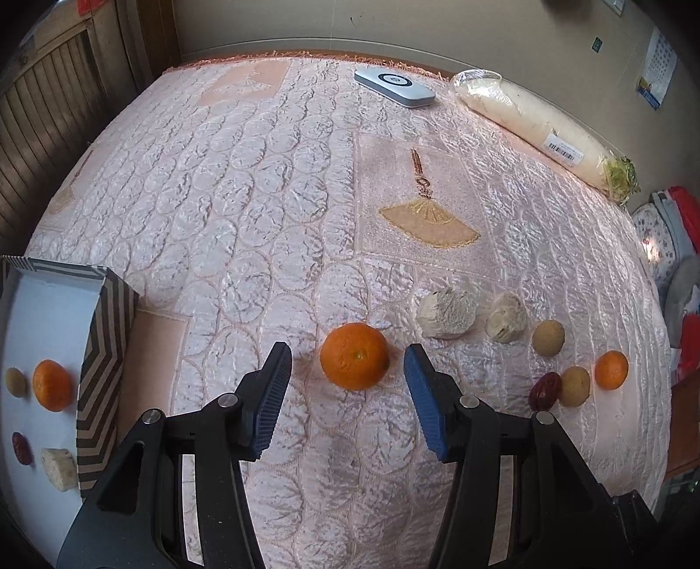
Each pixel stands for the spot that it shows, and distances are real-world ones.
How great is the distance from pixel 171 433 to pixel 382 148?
23.9cm

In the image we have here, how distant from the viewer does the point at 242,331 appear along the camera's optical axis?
0.445 ft

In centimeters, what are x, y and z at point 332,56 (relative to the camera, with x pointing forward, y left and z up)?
(31.4, 2.2, 36.6)

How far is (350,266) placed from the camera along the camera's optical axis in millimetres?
159

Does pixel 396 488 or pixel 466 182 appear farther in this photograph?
pixel 466 182

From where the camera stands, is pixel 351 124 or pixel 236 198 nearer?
pixel 236 198

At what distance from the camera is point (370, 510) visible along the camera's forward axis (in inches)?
4.02

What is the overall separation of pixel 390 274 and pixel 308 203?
7.3 centimetres

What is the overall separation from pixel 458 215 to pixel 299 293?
0.13 meters

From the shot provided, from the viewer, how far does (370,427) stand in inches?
4.81

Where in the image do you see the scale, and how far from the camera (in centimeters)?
(394, 87), 24.5 centimeters

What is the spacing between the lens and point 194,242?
0.507 ft

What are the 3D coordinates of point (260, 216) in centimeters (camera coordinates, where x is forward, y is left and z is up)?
(16.8, 5.6, 4.6)

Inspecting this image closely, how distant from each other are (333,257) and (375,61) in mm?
389

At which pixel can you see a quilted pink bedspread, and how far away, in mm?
(262,184), 180 mm

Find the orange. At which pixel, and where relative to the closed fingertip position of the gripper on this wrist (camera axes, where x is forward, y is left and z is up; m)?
(354, 356), offset (-0.016, -0.004, 0.005)

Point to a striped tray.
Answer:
(105, 350)

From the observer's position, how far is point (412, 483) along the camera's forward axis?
11.0 cm

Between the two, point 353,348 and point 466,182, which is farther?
point 466,182

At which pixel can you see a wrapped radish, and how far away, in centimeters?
(533, 127), 22.9 centimeters

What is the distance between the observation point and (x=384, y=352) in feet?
0.38

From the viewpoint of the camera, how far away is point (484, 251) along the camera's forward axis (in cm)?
17.6
